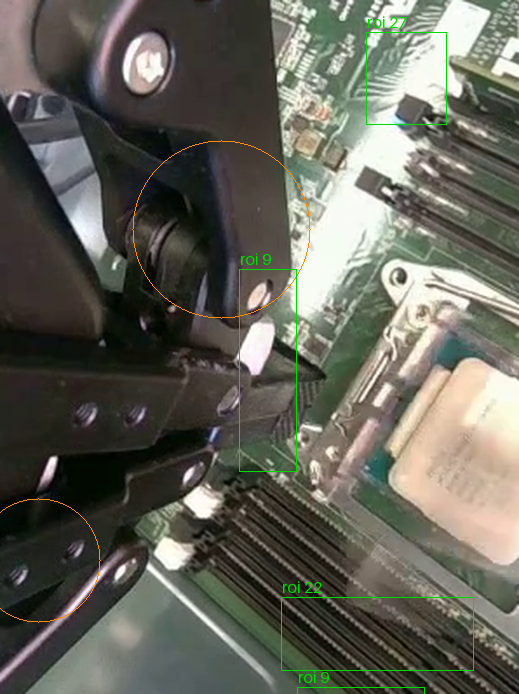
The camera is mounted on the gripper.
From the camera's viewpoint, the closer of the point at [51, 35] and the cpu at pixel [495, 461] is the point at [51, 35].
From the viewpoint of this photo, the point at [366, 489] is 19.9 centimetres away.
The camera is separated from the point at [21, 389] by 7.3 centimetres.
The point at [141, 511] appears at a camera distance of 12.0 centimetres.
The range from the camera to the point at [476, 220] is 18.7 centimetres.
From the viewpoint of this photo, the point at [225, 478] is 21.2 centimetres away.
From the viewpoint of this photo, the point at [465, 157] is 18.6 centimetres away.
